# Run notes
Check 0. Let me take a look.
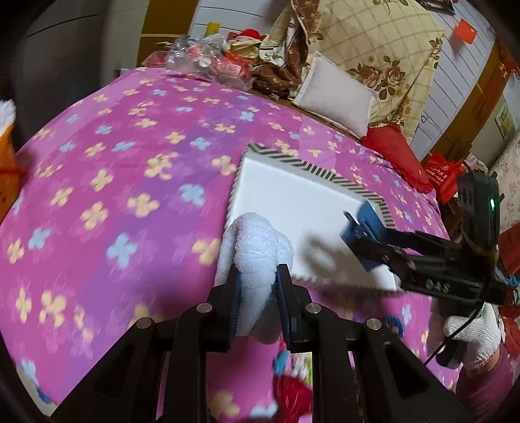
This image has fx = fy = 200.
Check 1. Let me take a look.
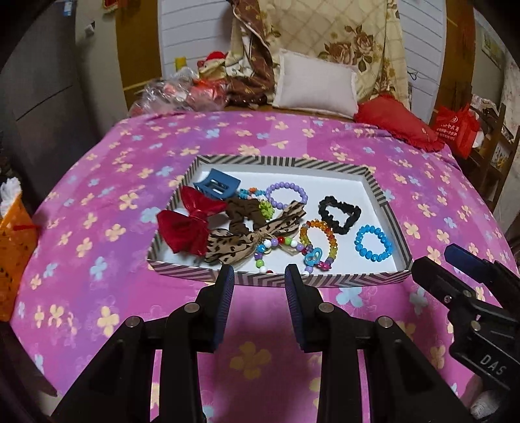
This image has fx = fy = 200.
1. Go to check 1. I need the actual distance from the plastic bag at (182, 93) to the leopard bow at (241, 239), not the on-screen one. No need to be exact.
It comes to 34 in.
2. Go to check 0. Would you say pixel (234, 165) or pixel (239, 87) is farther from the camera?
It's pixel (239, 87).
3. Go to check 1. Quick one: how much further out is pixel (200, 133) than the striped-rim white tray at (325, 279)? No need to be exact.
Something like 12 in.
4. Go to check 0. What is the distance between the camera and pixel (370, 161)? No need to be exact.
Close to 22 in.
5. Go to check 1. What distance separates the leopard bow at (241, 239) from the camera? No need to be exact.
I'd estimate 9 in.
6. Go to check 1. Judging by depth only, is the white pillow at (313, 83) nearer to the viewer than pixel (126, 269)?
no
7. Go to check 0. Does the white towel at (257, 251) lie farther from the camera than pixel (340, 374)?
yes
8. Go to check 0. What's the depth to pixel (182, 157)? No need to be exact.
About 12 in from the camera.
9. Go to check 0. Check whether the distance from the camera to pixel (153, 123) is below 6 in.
no
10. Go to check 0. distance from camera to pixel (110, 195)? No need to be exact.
Approximately 9 in.
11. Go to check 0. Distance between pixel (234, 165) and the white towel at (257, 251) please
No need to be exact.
Best guess: 10 in.
